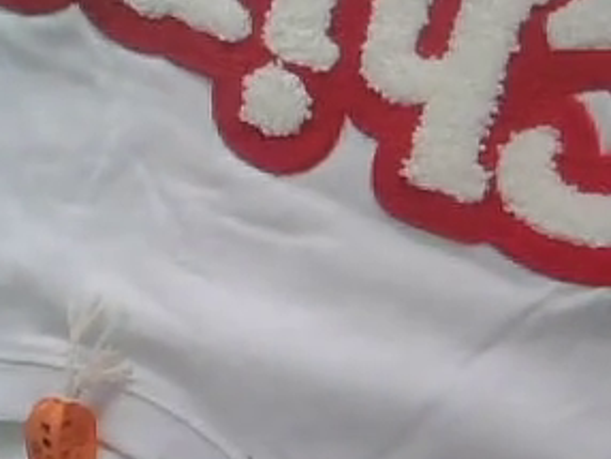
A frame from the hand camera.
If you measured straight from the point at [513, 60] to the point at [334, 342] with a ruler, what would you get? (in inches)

About 3.7 in

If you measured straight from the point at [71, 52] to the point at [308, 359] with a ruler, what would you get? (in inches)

About 4.4 in

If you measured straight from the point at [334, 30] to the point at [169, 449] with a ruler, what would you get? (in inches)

About 5.1 in

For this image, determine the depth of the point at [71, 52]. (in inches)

About 12.5 in

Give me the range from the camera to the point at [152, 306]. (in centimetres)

About 31.4 cm

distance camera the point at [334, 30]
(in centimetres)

About 28.8 cm

